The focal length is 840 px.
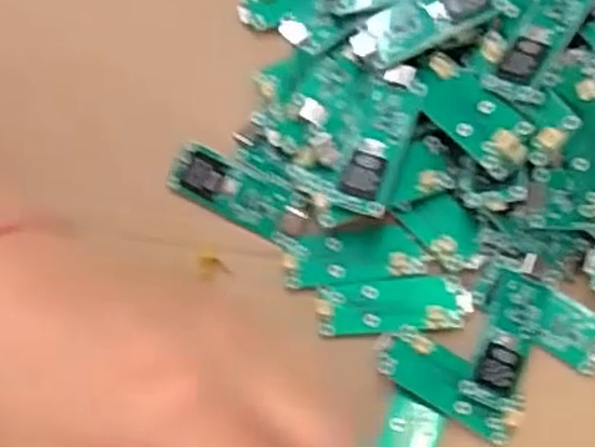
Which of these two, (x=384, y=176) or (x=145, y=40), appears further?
(x=145, y=40)

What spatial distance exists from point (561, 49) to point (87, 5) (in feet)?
0.750

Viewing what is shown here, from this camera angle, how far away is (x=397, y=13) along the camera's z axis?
0.938 ft

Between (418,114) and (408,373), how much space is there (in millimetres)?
88

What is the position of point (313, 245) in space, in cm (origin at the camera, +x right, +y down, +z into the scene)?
(0.6, 0.8, 29.5)

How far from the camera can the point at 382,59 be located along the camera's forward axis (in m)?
0.286

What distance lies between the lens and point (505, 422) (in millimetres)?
264

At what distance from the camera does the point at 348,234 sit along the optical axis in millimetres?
294

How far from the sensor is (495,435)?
0.266 meters

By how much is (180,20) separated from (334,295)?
0.565ft

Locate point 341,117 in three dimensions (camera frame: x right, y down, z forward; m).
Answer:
(0.016, -0.035, 0.289)

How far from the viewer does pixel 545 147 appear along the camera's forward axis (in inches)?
10.11

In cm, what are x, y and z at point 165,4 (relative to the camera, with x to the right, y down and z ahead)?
(-5.8, -9.7, 39.6)

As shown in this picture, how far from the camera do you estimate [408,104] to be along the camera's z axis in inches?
11.12

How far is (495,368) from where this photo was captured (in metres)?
0.263

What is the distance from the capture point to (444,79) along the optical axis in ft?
0.924

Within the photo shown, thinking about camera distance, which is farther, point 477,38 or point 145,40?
point 145,40

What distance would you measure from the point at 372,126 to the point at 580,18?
75 millimetres

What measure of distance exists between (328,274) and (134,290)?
0.079 meters

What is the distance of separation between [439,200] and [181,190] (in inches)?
3.66
